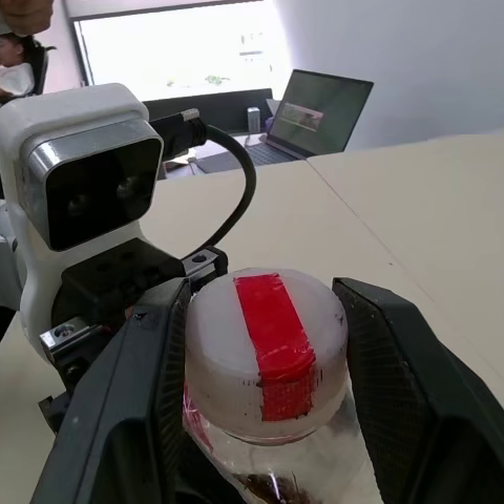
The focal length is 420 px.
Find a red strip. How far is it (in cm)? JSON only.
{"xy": [285, 352], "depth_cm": 8.2}
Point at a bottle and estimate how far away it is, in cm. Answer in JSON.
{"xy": [271, 414], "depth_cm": 8.3}
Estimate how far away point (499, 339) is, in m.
0.316
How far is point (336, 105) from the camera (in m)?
1.018
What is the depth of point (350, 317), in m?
0.090
